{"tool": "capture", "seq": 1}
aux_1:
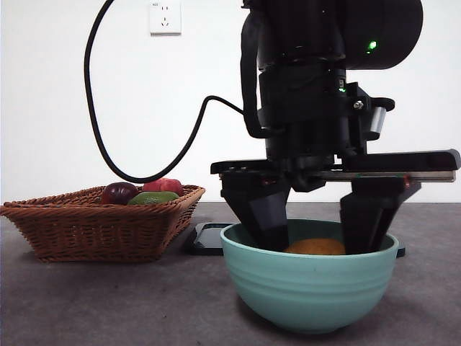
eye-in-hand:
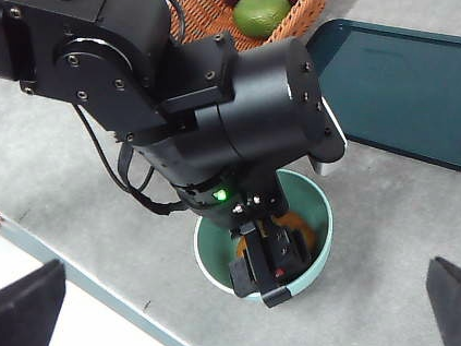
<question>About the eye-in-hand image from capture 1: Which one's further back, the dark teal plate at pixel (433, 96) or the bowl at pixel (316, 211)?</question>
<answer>dark teal plate</answer>
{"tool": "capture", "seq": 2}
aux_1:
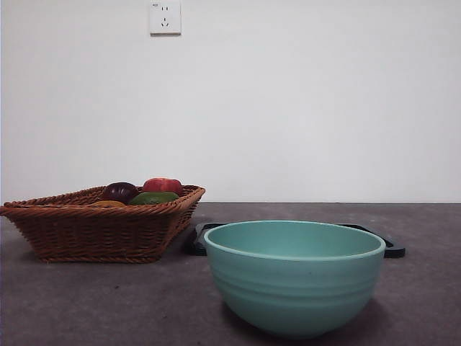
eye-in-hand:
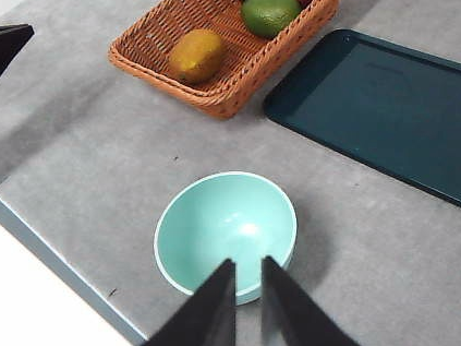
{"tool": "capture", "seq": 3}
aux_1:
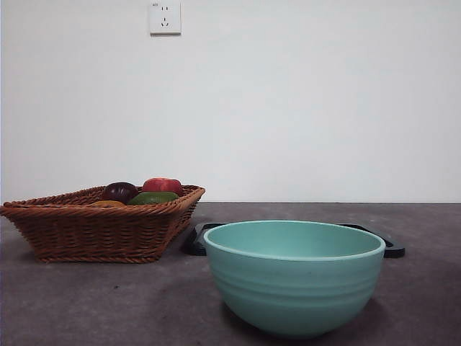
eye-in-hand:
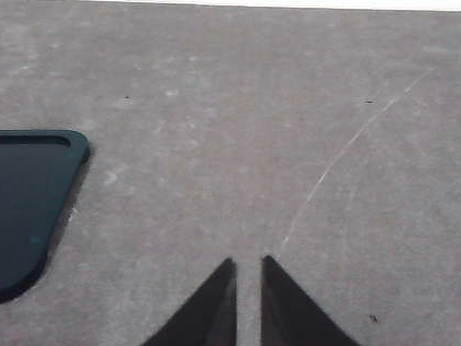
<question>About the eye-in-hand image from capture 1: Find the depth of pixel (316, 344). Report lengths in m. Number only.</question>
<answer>0.398</answer>
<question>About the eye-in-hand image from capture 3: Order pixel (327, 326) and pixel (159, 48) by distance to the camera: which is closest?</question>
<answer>pixel (327, 326)</answer>
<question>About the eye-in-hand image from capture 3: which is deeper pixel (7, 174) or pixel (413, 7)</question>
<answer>pixel (413, 7)</answer>
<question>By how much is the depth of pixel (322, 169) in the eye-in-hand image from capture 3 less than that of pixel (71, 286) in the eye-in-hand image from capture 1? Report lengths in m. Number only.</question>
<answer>0.153</answer>
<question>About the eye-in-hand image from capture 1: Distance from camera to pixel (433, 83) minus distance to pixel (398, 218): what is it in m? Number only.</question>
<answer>0.067</answer>
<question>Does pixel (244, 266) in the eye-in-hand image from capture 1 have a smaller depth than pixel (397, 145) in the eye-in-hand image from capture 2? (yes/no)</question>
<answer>Yes</answer>
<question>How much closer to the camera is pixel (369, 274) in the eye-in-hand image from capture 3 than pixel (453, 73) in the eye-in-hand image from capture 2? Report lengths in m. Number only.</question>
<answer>0.237</answer>
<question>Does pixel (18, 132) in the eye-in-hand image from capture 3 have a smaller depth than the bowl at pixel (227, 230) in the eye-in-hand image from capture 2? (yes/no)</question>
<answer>Yes</answer>
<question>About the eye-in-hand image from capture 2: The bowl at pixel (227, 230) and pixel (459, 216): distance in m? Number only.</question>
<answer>0.205</answer>
